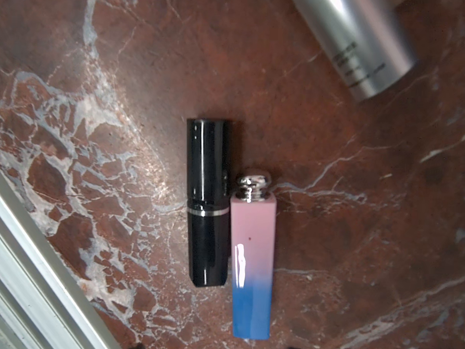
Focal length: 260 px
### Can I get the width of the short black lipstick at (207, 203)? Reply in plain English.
Just about 2.0cm.

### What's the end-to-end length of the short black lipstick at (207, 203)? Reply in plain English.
Probably 7.4cm.

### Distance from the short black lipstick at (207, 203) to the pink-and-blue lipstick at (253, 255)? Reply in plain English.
Straight line: 3.1cm.

